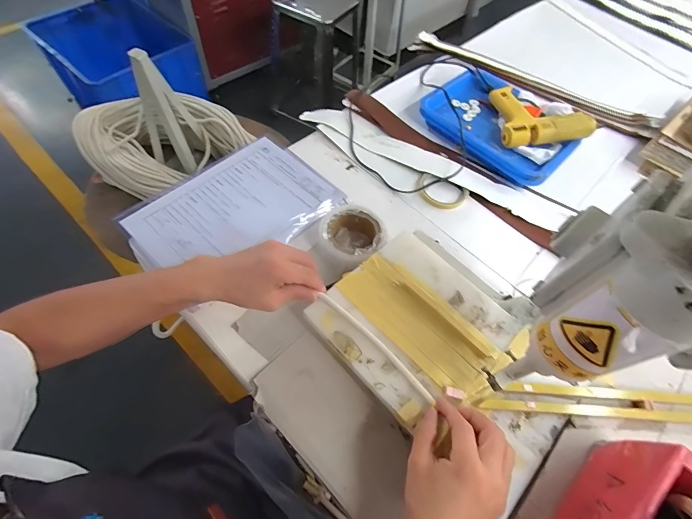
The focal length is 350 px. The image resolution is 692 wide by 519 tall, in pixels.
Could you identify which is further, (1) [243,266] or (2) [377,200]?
(2) [377,200]

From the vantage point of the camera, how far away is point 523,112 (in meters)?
0.679

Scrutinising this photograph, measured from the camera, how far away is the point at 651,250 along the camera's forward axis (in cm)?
18.5

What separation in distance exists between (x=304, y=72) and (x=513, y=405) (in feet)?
5.845

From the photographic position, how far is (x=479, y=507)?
30.2cm

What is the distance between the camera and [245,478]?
20.66 inches

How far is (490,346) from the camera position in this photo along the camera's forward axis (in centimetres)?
42.8

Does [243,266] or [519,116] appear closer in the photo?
[243,266]

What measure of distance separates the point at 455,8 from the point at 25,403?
2.393 metres

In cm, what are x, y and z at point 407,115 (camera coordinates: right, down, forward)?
(12.9, -30.4, 73.4)

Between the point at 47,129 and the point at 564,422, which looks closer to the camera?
the point at 564,422

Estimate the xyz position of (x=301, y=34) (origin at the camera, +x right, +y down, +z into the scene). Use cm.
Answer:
(-20.8, -105.7, 163.4)

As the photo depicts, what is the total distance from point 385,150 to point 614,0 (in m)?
1.015

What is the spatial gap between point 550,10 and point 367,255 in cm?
104.0

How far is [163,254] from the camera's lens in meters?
0.530

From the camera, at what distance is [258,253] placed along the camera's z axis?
0.400 metres

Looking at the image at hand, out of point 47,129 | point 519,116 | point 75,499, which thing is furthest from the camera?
point 47,129

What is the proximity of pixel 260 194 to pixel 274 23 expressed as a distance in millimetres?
1157

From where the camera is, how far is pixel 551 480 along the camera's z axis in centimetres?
35.8

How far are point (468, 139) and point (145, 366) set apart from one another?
2.279 feet

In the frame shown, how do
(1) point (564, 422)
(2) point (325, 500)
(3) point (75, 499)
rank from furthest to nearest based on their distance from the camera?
(2) point (325, 500) → (1) point (564, 422) → (3) point (75, 499)

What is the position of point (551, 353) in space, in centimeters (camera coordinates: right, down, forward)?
(15.8, 7.2, 26.8)

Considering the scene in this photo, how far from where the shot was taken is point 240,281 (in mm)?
386
